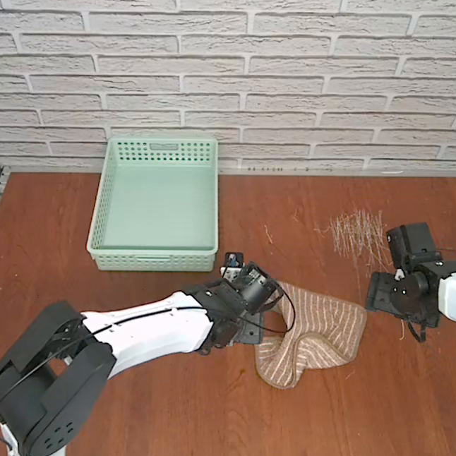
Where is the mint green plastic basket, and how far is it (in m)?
(158, 205), 1.174 m
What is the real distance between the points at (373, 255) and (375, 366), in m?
0.25
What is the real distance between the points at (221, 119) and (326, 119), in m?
0.24
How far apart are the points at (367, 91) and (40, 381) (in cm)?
89.2
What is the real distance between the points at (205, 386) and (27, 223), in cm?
54.9
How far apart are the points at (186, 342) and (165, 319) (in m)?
0.05
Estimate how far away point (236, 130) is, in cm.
118.6
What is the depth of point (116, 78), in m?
1.07
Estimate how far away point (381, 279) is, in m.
0.87
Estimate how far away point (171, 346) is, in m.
0.60
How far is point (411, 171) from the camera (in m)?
1.26
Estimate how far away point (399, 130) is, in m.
1.19
